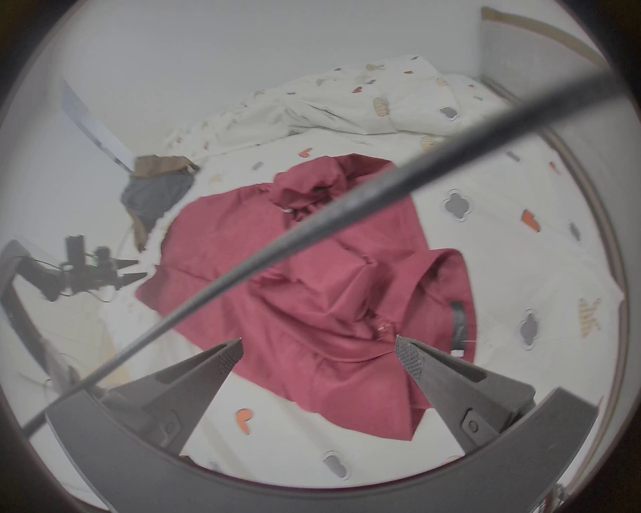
I want to know how far the spot at pixel (276, 292) is from the camera. (Unit: m)
That's 0.236 m.
Estimate depth: the spot at pixel (228, 357). (Unit: m)
0.073 m from the camera.
What's the 3D distance the spot at pixel (274, 369) to the spot at pixel (228, 357) (m)?
The distance is about 0.131 m.
Say the depth of the spot at pixel (261, 363). (Unit: m)
The depth is 0.183 m.
